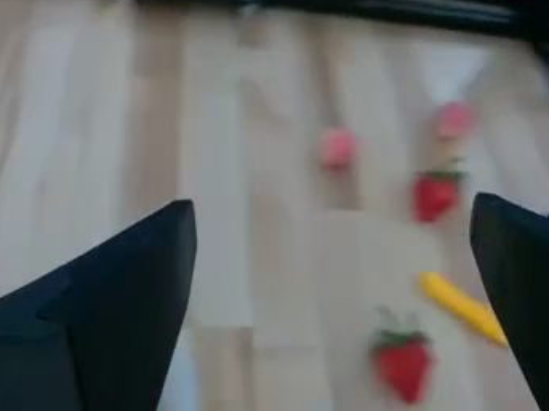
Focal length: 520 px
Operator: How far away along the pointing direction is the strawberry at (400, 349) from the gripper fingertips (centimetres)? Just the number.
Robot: 13
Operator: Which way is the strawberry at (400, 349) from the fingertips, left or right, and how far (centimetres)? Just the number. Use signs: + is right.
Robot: 5
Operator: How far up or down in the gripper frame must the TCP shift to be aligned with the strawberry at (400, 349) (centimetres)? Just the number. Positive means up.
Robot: -16
